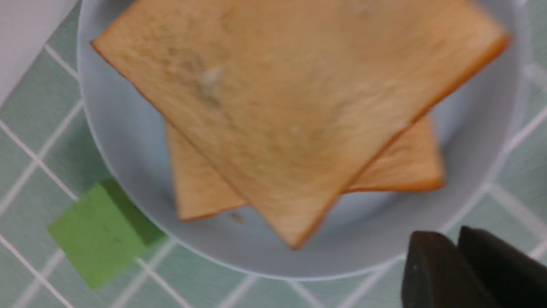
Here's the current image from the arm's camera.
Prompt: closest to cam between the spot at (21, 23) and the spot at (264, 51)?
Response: The spot at (264, 51), I think.

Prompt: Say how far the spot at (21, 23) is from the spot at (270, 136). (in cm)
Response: 13.2 cm or so.

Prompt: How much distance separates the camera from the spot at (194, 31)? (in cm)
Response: 18.4 cm.

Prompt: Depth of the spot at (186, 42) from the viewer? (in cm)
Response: Maybe 18.4 cm.

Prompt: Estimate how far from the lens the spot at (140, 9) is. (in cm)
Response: The depth is 18.6 cm.

